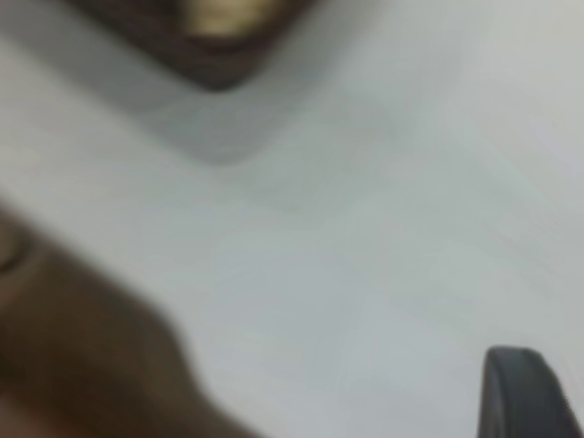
[request] Depth estimate for the point at <83, 381>, please.
[reply] 128.8 centimeters, roughly.
[request] What's the depth to the point at <100, 179>?
[reply] 46.1 centimeters, roughly.
[request] How far away does the point at <32, 251> sit from the point where this was shot?
[reply] 136.6 centimeters from the camera.
[request] In this photo, does the point at <40, 303> lie less than 70 centimeters from the point the shot was taken from? Reply YES or NO.
[reply] NO
[request] How far is the point at <287, 351> from where the picture was taken?
[reply] 42.9 centimeters.
[request] Can you tell how far the point at <135, 265> is from the camera?
[reply] Maybe 44.2 centimeters.
[request] please estimate depth for the point at <249, 42>
[reply] Around 39.2 centimeters.
